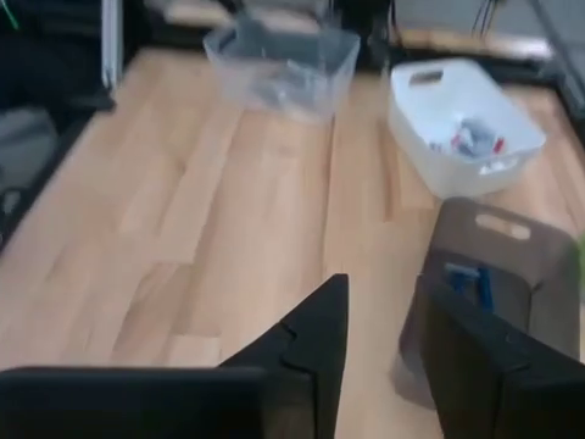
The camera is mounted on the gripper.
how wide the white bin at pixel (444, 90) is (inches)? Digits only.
8.6

